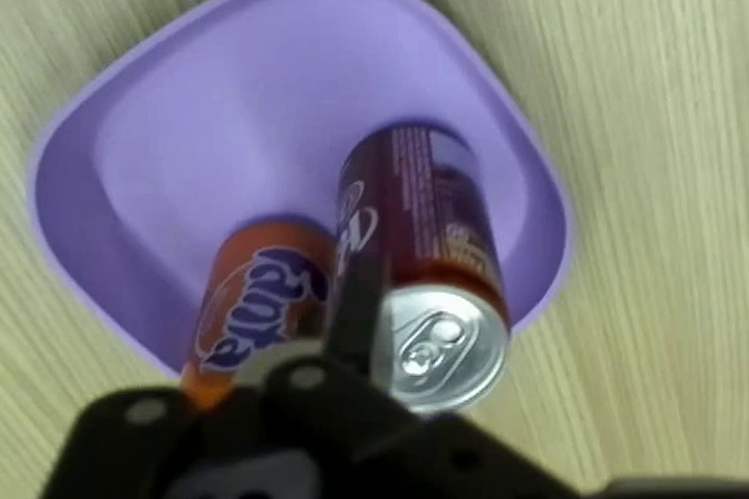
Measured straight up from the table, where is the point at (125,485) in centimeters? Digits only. 25.5
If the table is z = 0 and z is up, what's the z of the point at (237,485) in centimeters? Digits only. 24.9
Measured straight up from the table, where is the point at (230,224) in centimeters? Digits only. 0.0
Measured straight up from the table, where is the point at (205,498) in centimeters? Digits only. 25.0
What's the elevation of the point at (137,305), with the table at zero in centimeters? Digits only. 1.9
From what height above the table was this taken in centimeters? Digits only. 32.0
